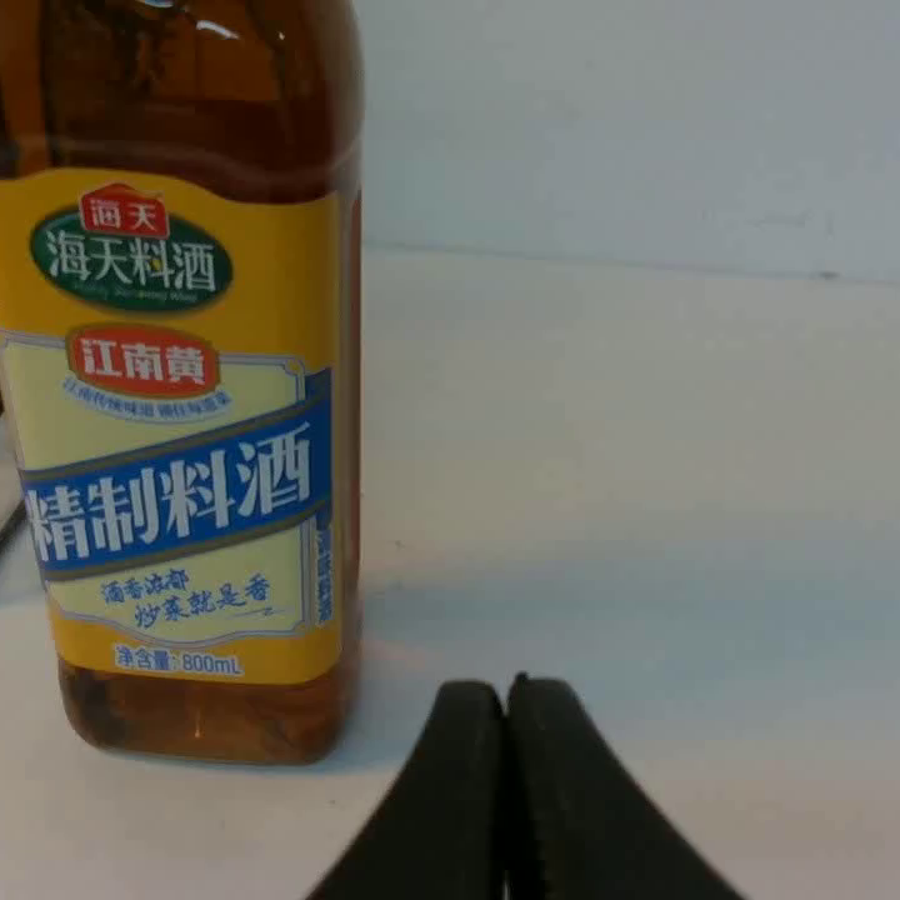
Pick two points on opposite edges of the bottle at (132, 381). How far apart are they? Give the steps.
Physical size ~ 7.3 cm
Endpoints: (1, 381), (358, 381)
Apparent size = 358 - 1 = 357 px
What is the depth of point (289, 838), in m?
0.294
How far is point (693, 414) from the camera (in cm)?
47.4
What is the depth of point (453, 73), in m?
0.534
